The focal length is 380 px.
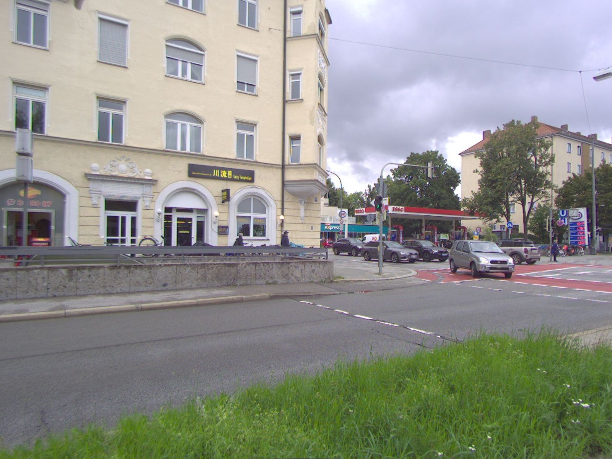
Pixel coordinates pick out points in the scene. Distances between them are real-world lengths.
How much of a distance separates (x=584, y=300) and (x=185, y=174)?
16454 millimetres

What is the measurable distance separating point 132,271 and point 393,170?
237 feet

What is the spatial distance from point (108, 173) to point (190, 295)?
34.2ft

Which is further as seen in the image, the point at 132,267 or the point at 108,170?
the point at 108,170

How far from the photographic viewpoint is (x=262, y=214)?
68.8 ft

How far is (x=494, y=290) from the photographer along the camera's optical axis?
36.4 ft

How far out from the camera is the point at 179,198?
18740mm

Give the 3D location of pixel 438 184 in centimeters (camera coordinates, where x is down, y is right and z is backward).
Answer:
(-877, 2690, -7626)

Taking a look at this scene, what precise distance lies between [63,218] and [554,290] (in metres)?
18.7

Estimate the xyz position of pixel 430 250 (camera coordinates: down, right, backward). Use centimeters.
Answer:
(143, 860, -2613)

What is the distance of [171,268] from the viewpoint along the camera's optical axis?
33.8 ft

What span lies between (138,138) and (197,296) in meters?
11.4

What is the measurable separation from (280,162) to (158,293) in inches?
516

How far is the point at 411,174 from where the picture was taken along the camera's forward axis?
253ft

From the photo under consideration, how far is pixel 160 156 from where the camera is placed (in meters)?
18.1

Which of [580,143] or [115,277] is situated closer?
[115,277]

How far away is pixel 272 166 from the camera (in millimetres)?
21102

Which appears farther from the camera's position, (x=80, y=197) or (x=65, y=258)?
(x=80, y=197)

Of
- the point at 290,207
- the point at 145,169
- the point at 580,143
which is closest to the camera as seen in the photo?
the point at 145,169

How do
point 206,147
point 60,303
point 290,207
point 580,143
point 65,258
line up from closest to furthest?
point 60,303 → point 65,258 → point 206,147 → point 290,207 → point 580,143

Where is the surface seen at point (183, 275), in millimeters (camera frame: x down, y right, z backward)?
(1237, -3407, -10460)

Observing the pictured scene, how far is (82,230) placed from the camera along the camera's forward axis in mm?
16392

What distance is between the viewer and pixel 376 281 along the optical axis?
12.7 m
